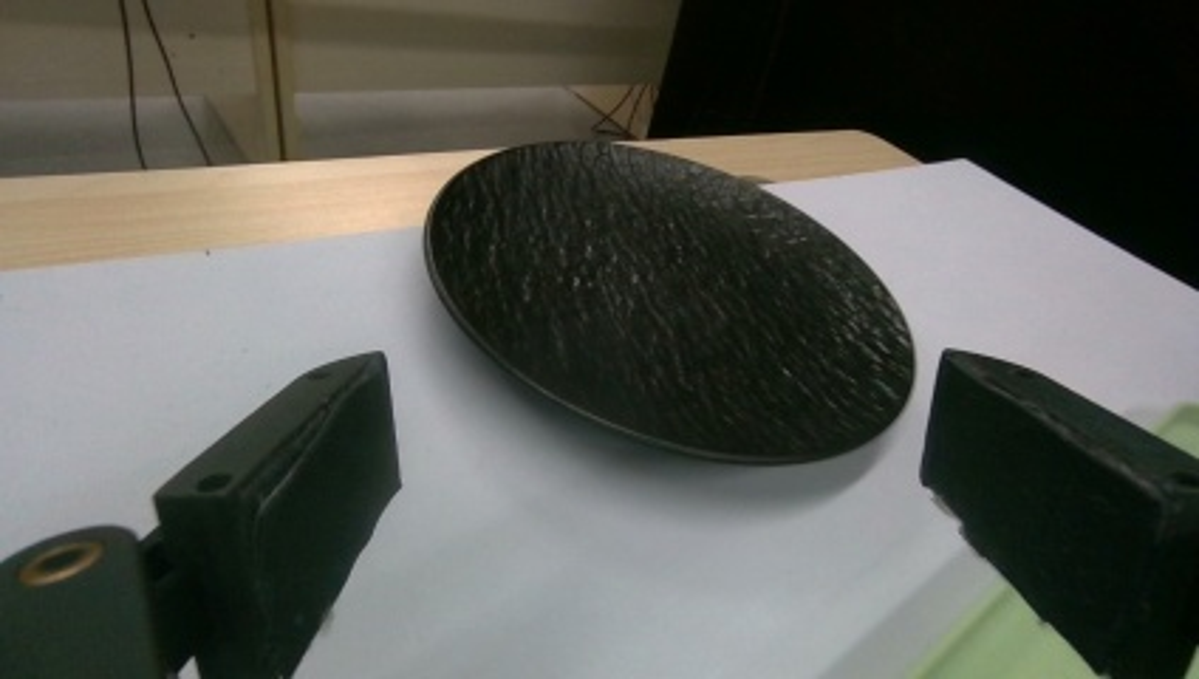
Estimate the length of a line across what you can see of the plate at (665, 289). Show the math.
Actual span ≈ 19.8 cm
Edge pixels: (428, 221), (911, 382)
Apparent span = √((911 - 428)² + (382 - 221)²) = 509 px
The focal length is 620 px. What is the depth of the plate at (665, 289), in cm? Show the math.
Distance from the camera = focal length · actual span / apparent span = 620 · 19.8 / 509 = 24.1 cm
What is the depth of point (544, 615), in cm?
15.8
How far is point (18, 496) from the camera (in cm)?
14.7
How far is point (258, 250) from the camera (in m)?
0.234
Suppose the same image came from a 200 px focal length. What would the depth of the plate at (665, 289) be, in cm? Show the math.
Distance from the camera = focal length · actual span / apparent span = 200 · 19.8 / 509 = 7.8 cm
